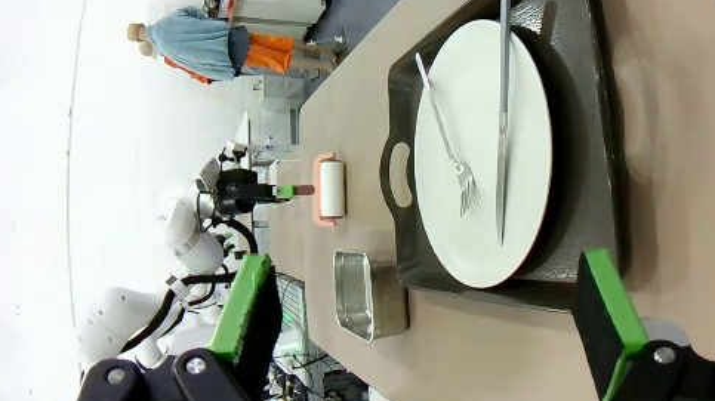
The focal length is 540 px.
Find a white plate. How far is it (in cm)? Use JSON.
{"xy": [464, 70], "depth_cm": 55.1}
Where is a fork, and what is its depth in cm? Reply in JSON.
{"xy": [464, 176], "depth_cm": 54.7}
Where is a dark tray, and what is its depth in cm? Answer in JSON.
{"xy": [557, 6], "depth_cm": 44.1}
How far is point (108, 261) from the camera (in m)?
4.017
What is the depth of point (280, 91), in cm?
417.0
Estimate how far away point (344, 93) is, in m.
1.006
